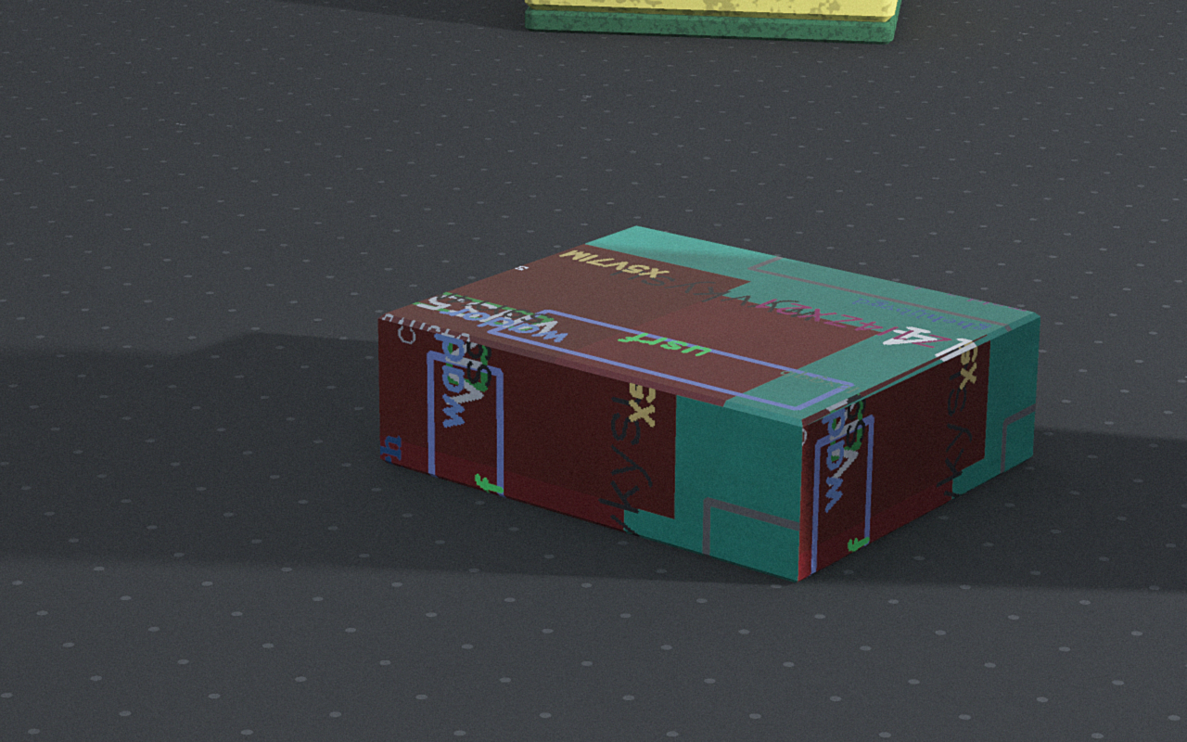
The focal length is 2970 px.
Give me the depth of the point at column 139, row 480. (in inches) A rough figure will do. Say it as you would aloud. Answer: nineteen inches
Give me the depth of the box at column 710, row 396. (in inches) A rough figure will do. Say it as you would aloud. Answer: eighteen inches
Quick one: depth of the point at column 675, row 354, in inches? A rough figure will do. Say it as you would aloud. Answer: eighteen inches
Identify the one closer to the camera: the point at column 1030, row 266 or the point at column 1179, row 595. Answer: the point at column 1179, row 595
